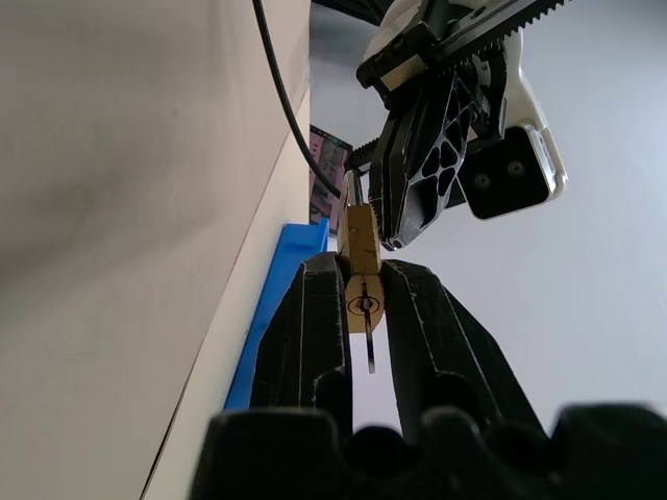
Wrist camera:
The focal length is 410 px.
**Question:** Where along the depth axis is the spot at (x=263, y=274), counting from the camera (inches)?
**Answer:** 19.8 in

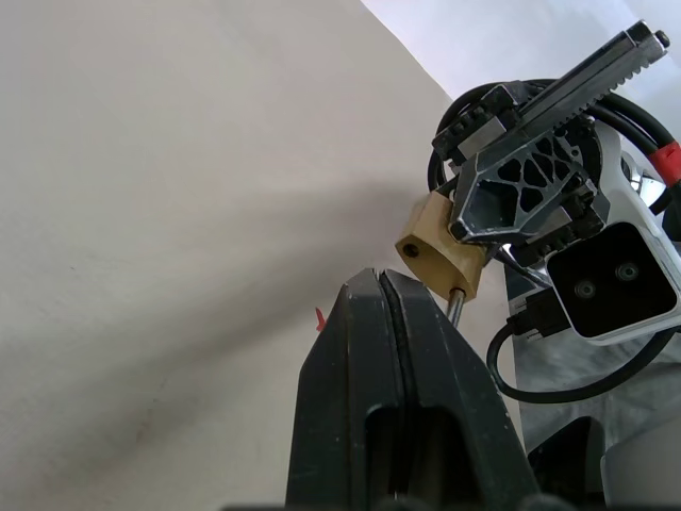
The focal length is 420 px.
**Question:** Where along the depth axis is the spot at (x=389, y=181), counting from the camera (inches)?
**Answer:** 14.0 in

